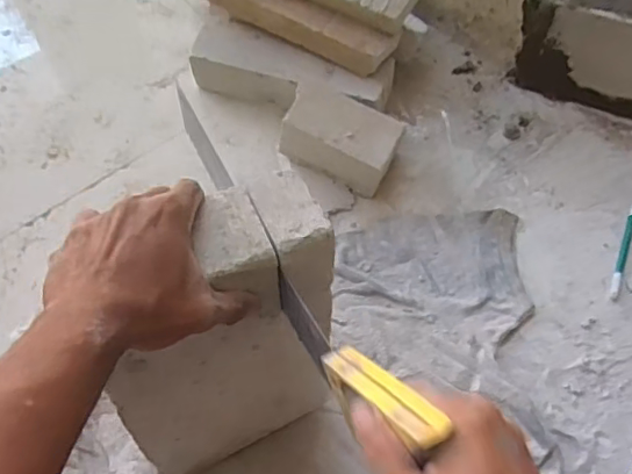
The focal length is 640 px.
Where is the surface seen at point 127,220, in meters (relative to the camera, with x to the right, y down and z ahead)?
(-0.124, -0.011, 0.424)

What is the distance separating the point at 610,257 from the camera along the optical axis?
32.47 inches

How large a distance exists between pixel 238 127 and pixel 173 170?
11.9 centimetres

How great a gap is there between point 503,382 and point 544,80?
464 millimetres

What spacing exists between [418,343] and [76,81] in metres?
0.669

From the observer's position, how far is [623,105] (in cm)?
91.7

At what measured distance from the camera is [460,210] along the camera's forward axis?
86.4 centimetres

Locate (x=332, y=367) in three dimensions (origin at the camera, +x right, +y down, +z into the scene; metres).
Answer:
(0.011, 0.082, 0.404)

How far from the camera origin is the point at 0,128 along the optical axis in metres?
0.973

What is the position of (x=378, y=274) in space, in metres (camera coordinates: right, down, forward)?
(0.080, 0.049, 0.828)

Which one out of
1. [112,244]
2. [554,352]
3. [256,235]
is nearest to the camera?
[112,244]

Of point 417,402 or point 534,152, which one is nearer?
point 417,402

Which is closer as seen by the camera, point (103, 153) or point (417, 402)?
point (417, 402)

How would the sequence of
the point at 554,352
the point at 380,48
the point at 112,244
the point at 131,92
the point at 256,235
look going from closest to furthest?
the point at 112,244 → the point at 256,235 → the point at 554,352 → the point at 380,48 → the point at 131,92

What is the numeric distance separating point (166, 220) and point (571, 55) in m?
0.701

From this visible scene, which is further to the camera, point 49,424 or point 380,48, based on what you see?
point 380,48

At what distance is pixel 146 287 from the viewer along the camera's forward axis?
39.8 centimetres

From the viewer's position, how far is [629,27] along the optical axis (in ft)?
2.714

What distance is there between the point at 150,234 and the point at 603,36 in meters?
0.708

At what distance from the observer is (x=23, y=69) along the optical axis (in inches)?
40.38

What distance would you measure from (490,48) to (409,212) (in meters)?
0.300

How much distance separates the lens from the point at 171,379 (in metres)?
0.527

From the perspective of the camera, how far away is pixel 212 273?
1.479 ft
